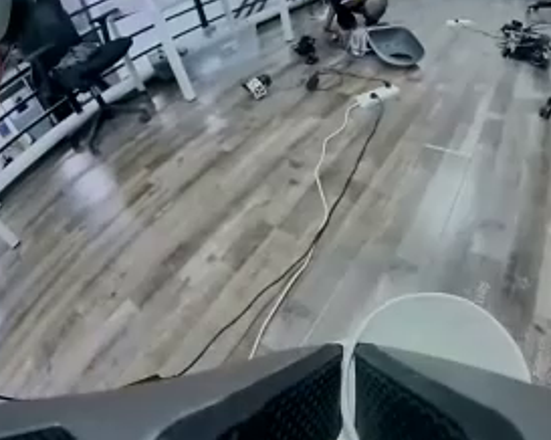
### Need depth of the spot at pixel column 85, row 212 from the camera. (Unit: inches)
roughly 55.8 inches

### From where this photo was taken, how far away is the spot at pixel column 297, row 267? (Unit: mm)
roughly 892 millimetres

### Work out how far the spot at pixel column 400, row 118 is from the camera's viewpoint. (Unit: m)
roughly 1.244 metres

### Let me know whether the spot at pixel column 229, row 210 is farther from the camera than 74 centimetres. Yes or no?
yes

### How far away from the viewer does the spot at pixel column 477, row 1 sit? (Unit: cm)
roughly 243.5 centimetres

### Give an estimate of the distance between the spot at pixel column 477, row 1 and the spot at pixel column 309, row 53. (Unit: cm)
roughly 247.1 centimetres

